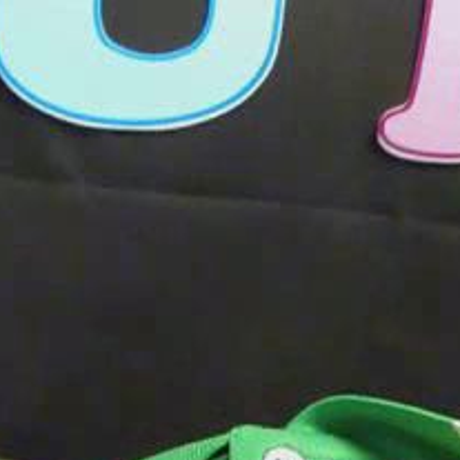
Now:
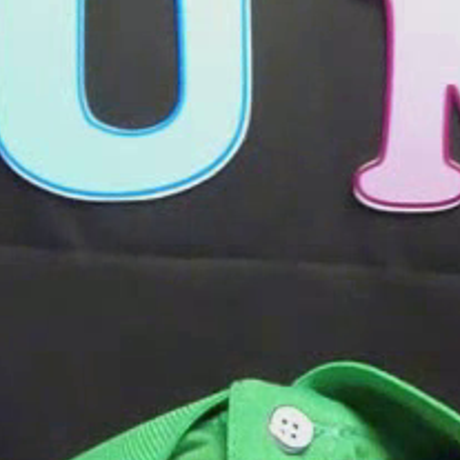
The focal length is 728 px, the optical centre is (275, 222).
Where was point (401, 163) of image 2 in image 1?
[427, 111]
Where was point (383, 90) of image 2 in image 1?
[417, 35]
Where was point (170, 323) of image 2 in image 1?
[166, 266]
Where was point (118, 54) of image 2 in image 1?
out of view
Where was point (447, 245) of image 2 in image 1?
out of view
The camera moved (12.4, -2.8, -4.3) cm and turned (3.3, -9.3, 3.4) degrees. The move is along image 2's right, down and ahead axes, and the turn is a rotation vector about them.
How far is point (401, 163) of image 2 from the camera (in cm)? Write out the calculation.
Match in image 1: (427, 111)
Lens distortion: too large to triangulate
Depth ≈ 69.3 cm
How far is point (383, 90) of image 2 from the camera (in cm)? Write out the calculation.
Match in image 1: (417, 35)
Lens distortion: too large to triangulate
Depth ≈ 68.1 cm
